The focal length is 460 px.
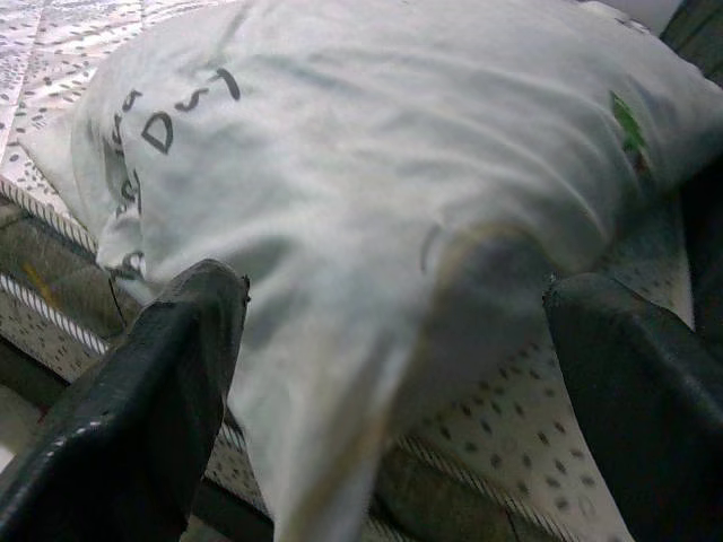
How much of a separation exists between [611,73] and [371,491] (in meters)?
0.317

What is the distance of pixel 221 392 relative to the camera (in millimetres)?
86

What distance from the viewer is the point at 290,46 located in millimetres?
252

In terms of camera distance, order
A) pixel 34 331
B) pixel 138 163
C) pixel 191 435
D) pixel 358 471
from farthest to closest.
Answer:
1. pixel 34 331
2. pixel 138 163
3. pixel 358 471
4. pixel 191 435

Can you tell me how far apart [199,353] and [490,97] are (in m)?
0.230

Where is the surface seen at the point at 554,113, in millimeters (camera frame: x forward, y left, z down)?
(266, -111, -89)

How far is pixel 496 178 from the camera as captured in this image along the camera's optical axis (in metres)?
0.214

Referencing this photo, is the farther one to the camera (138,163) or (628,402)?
(138,163)

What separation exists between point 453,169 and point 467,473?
6.88 inches

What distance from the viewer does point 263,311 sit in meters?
0.186

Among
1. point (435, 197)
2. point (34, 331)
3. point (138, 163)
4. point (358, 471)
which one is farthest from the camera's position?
point (34, 331)

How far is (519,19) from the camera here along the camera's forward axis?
0.329 meters

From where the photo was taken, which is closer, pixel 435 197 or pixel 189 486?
pixel 189 486

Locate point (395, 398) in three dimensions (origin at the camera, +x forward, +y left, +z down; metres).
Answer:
(0.163, -0.012, 0.046)

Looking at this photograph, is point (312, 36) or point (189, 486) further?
point (312, 36)

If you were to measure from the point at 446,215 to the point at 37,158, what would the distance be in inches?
13.31

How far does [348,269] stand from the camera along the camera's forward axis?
6.61 inches

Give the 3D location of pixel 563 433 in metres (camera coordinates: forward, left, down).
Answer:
(0.300, -0.131, 0.108)

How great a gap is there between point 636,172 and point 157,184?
0.306 m

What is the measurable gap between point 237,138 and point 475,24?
0.617ft

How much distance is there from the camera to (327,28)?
269 millimetres

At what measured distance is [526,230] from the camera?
22.0cm

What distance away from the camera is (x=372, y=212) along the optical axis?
0.185m
